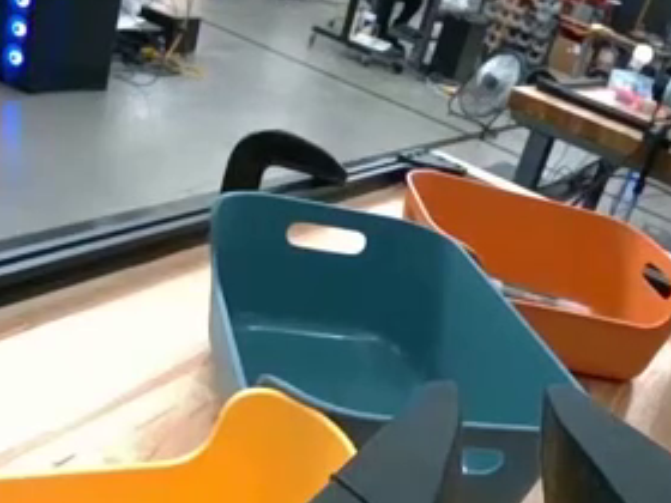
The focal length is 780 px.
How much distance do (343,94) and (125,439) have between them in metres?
4.675

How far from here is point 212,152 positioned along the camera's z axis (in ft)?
11.677

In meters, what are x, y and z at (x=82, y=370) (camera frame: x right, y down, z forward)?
(-0.119, 0.058, 0.389)

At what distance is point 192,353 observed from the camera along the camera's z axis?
0.425 meters

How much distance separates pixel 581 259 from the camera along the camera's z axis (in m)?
0.625

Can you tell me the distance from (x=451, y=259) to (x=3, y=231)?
2.241m

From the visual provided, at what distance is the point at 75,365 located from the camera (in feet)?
1.285

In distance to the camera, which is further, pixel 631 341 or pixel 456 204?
pixel 456 204

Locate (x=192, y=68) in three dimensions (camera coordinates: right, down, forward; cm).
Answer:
(-77.9, -102.5, 457.4)

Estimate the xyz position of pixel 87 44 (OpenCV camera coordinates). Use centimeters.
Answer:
(-112.8, -95.5, 383.5)

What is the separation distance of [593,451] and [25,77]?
394.8cm

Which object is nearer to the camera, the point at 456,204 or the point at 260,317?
the point at 260,317

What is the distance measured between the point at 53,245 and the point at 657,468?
0.433 meters

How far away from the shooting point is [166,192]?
3.031 m

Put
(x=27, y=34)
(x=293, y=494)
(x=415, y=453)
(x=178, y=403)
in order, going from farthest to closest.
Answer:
(x=27, y=34) → (x=178, y=403) → (x=293, y=494) → (x=415, y=453)

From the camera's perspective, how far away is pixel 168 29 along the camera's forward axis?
4564mm

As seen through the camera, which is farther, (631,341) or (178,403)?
(631,341)

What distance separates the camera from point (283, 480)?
0.266 metres

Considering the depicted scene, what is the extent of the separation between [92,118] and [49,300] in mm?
3304

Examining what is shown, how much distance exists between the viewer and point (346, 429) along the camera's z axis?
27.8 centimetres

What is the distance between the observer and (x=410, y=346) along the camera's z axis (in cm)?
46.9

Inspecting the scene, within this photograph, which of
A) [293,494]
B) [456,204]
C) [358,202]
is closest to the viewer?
[293,494]

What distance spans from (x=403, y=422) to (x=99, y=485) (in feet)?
0.651
